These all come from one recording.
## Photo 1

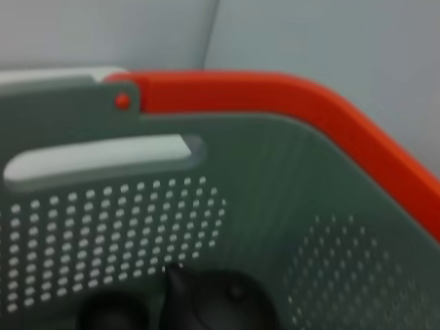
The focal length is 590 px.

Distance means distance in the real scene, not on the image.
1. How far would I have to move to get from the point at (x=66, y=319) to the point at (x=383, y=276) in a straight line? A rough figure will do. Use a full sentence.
The vector from the point at (x=66, y=319) to the point at (x=383, y=276) has a length of 21 cm.
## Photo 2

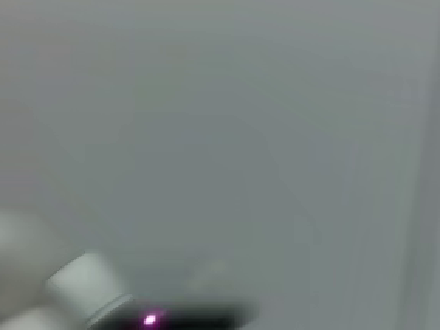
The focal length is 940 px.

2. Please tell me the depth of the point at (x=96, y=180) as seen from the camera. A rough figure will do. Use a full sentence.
From the viewpoint of this photo, the point at (x=96, y=180) is 72 cm away.
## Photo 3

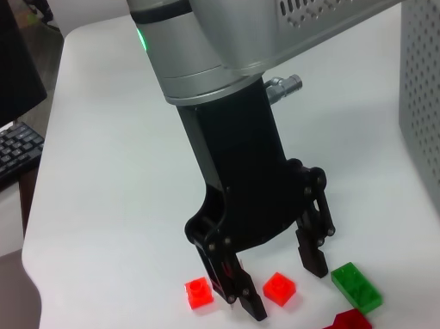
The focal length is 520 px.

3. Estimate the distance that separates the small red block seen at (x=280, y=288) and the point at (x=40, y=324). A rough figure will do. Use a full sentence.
distance from the small red block seen at (x=280, y=288) to the point at (x=40, y=324) is roughly 17 cm
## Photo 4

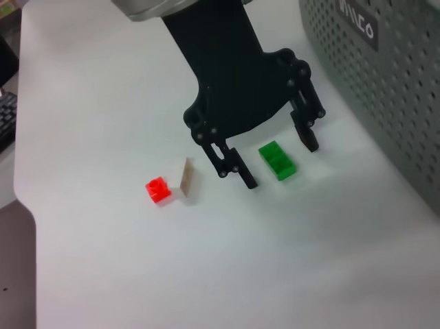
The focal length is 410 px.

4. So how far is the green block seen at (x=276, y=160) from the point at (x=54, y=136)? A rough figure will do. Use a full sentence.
A string stretched from the green block seen at (x=276, y=160) to the point at (x=54, y=136) would measure 24 cm.
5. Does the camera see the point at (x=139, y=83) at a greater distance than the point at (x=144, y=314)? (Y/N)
Y
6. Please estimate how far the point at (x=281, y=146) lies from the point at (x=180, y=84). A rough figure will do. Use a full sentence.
The vector from the point at (x=281, y=146) to the point at (x=180, y=84) has a length of 14 cm.
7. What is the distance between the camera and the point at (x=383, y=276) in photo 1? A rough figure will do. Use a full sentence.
Measured from the camera, the point at (x=383, y=276) in photo 1 is 34 cm away.
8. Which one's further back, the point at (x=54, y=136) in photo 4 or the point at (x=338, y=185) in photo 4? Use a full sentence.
Of the pair the point at (x=54, y=136) in photo 4 and the point at (x=338, y=185) in photo 4, the one farther out is the point at (x=54, y=136) in photo 4.
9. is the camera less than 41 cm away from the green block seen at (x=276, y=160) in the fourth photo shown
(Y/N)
Y
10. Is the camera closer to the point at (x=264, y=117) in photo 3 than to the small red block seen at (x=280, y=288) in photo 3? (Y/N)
Y
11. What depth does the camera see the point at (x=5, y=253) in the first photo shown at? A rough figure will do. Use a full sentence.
The photo places the point at (x=5, y=253) in the first photo shown at a depth of 34 cm.
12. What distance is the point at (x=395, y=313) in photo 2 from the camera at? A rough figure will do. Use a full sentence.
The photo places the point at (x=395, y=313) in photo 2 at a depth of 76 cm.
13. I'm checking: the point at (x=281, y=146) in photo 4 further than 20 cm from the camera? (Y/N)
Y
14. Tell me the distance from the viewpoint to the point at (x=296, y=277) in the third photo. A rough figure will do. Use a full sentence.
The distance between the lens and the point at (x=296, y=277) in the third photo is 35 cm.
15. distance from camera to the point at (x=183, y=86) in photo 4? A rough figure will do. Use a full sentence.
The photo places the point at (x=183, y=86) in photo 4 at a depth of 42 cm.
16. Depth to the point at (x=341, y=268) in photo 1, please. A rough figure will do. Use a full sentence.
By my estimate, the point at (x=341, y=268) in photo 1 is 37 cm from the camera.
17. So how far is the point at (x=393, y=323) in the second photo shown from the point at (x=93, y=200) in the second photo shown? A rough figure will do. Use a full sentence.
Measured in 3D, the distance from the point at (x=393, y=323) in the second photo shown to the point at (x=93, y=200) in the second photo shown is 26 cm.
